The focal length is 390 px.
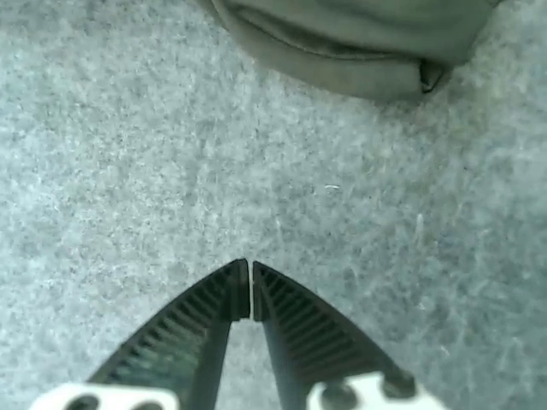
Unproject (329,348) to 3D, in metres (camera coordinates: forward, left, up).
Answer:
(0.091, -0.015, -0.034)

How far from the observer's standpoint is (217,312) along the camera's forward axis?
10.6 centimetres

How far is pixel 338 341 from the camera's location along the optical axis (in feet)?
0.307

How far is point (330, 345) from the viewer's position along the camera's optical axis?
9.2 cm

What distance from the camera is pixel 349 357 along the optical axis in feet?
0.288

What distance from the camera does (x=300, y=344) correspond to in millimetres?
93

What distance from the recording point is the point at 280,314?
0.350 ft

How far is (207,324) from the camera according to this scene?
100 millimetres

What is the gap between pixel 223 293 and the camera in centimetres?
11.5

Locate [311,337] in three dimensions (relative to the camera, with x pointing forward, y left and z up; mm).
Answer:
(96, -11, -33)
